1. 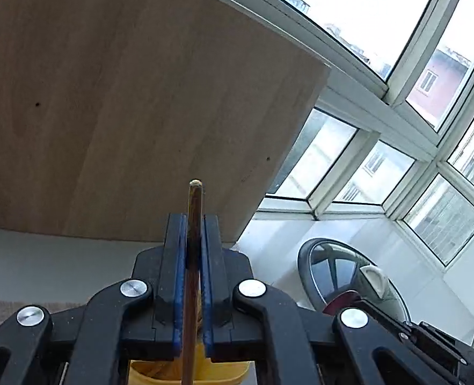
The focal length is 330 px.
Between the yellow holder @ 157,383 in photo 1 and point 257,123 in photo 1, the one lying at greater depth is point 257,123 in photo 1.
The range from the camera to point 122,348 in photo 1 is 6.4 cm.
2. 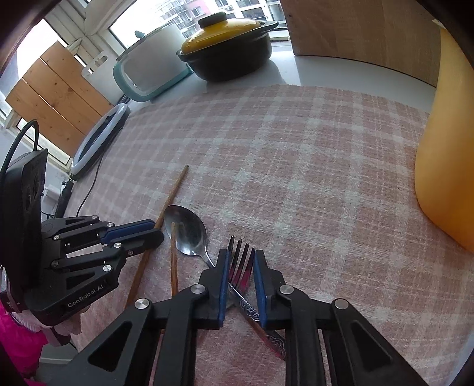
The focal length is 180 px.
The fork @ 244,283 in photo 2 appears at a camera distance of 12.4 cm.
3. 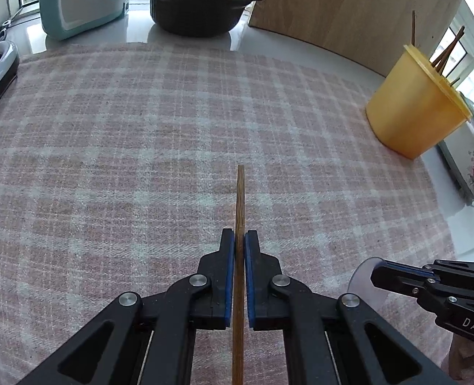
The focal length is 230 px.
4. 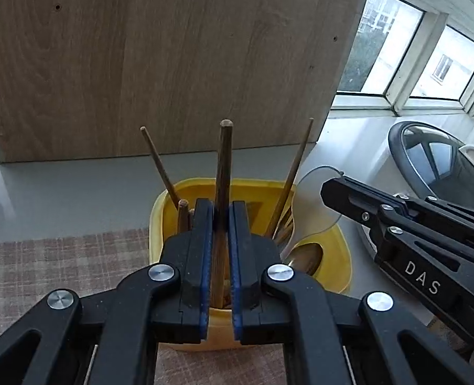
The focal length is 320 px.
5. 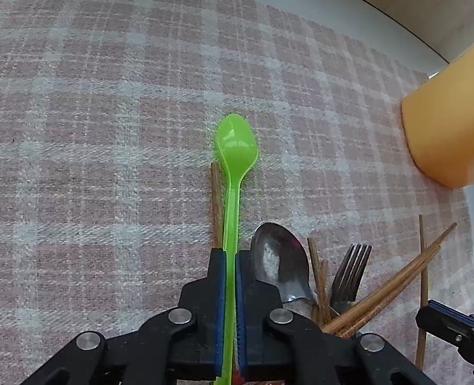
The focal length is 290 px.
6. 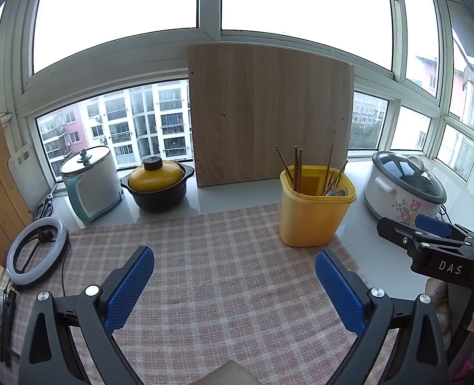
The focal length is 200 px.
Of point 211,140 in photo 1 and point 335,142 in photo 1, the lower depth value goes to point 211,140 in photo 1.
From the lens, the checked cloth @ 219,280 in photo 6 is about 33.8 cm away.
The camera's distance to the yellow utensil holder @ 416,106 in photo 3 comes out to 20.7 cm.
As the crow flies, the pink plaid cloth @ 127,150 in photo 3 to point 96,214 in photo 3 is 6.0 cm.
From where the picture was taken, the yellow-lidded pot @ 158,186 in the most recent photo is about 44.6 cm away.
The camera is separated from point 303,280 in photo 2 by 11.1 cm.
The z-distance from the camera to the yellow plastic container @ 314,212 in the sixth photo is 33.3 cm.
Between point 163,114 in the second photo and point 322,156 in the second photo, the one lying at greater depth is point 163,114 in the second photo.
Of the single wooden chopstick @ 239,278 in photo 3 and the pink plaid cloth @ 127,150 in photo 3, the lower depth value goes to the single wooden chopstick.
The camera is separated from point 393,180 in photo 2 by 10.9 cm.
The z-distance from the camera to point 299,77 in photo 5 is 20.6 cm.
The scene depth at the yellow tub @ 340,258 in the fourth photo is 24.3 cm.
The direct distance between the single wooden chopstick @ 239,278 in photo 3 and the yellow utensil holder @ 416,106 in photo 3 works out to 29.2 cm.
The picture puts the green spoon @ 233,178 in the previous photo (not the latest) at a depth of 14.3 cm.
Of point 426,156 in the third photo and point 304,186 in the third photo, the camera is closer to point 304,186 in the third photo.
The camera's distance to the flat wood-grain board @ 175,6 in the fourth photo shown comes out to 32.6 cm.
